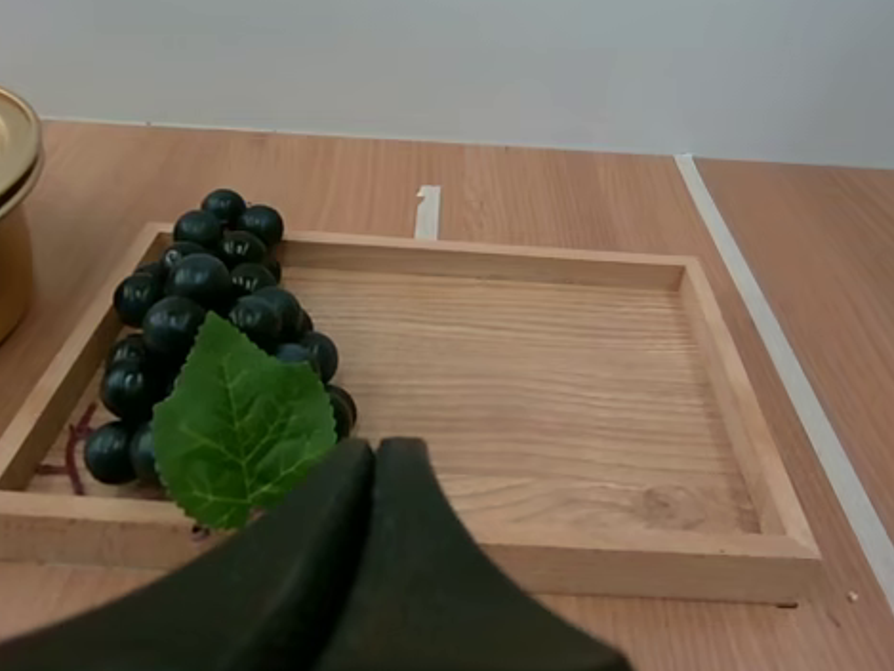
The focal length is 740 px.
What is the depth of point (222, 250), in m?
0.300
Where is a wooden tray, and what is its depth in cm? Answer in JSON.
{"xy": [570, 384], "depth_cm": 29.9}
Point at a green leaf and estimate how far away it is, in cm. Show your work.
Pixel: (241, 431)
Edges: (193, 516), (280, 362)
Size in pixels = sqrt((280 - 193)^2 + (516 - 362)^2) = 177 px
Physical size ≈ 5.0 cm
Distance = focal length * physical size / size in pixels = 740 * 5.0 / 177 = 20.9 cm
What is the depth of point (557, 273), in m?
0.349
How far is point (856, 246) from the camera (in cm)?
41.1
